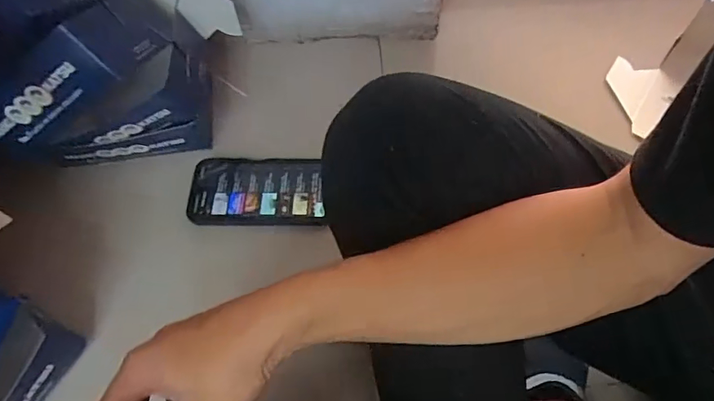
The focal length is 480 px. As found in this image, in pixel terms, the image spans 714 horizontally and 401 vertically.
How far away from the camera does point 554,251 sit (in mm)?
283

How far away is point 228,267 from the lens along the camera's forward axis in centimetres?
70.1

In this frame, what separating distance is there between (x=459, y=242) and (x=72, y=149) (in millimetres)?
474

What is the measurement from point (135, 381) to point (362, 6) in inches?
20.29

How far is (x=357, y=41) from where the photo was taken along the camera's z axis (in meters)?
0.692

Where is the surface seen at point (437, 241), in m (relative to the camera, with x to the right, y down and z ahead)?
(0.051, 0.025, 0.297)

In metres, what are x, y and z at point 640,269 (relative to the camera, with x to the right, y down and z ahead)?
(0.170, 0.041, 0.276)

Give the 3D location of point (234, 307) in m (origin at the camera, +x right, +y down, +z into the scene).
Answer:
(-0.070, 0.062, 0.291)

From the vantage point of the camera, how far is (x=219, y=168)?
1.889 feet

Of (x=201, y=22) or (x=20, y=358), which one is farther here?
(x=201, y=22)

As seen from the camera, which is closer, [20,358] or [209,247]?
[20,358]

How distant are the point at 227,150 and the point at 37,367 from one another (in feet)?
0.971

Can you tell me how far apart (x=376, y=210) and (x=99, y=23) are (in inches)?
12.79

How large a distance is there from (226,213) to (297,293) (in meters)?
0.302

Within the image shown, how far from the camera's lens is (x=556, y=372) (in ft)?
1.348

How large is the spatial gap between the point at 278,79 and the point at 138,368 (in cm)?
53.8

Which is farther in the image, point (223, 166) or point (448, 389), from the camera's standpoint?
point (223, 166)

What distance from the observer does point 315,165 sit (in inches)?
22.71

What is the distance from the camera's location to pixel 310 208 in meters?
0.555

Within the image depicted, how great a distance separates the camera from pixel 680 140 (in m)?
0.238

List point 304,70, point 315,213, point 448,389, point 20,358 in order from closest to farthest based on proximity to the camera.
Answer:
point 448,389 < point 20,358 < point 315,213 < point 304,70

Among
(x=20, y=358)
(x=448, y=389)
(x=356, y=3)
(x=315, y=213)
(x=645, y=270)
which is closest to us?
(x=645, y=270)

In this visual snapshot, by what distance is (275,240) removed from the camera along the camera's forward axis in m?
0.698
